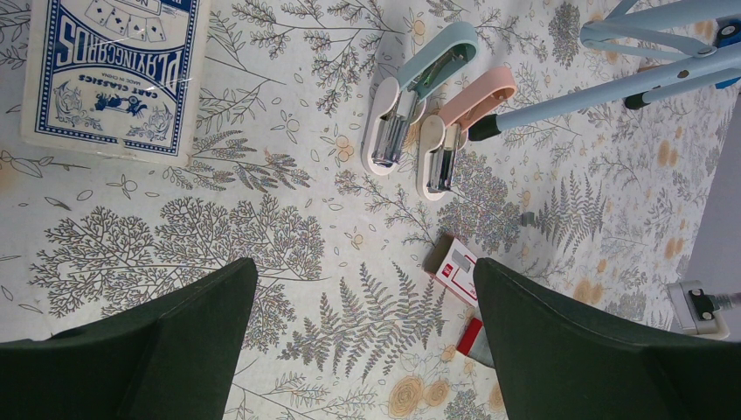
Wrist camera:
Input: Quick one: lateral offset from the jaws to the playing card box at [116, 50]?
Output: For the playing card box at [116, 50]: 11.3 cm to the left.
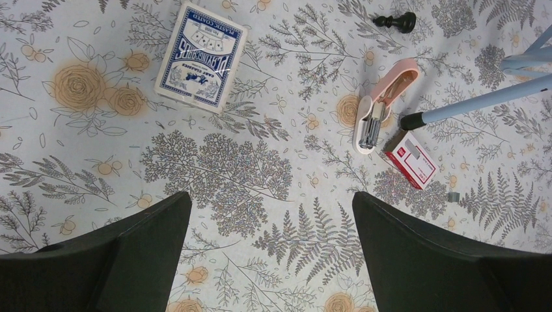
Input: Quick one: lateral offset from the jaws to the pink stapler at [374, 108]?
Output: For the pink stapler at [374, 108]: 11.2 cm to the right.
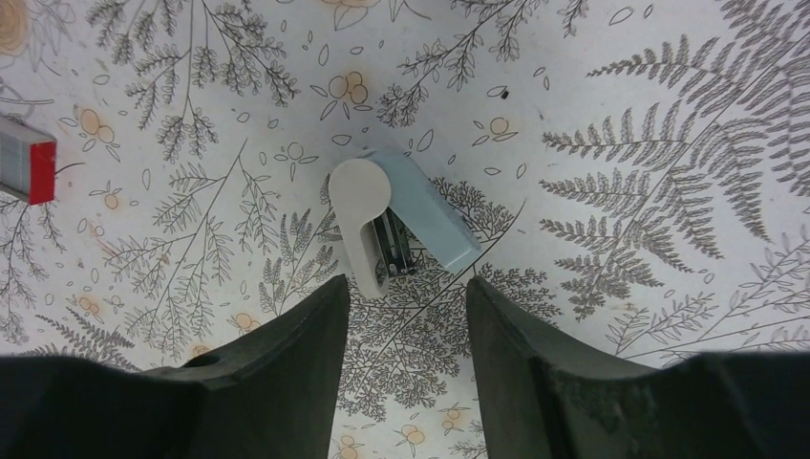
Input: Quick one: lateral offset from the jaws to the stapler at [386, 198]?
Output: For the stapler at [386, 198]: 0.8 cm to the left.
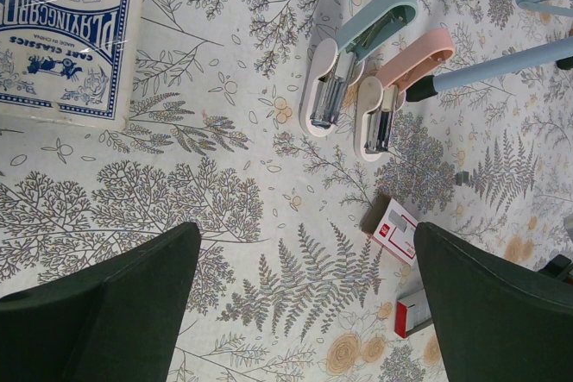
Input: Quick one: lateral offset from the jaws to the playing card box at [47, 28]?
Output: For the playing card box at [47, 28]: 11.5 cm to the left.
